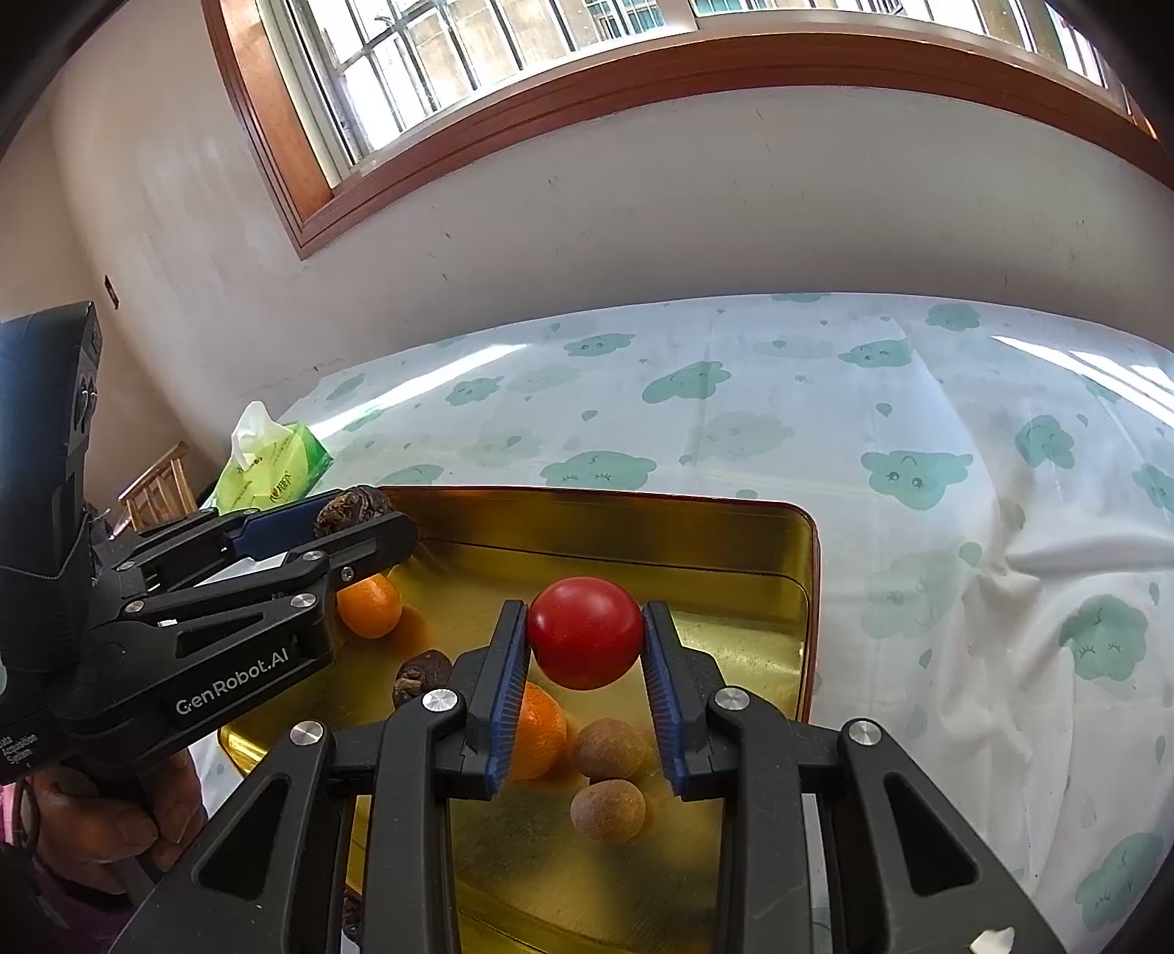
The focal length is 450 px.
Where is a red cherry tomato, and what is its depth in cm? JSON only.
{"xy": [585, 627], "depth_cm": 10.4}
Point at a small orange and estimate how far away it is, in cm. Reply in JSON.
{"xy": [368, 604], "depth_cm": 21.2}
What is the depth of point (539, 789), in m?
0.149
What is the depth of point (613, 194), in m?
0.456
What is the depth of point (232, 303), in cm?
84.3
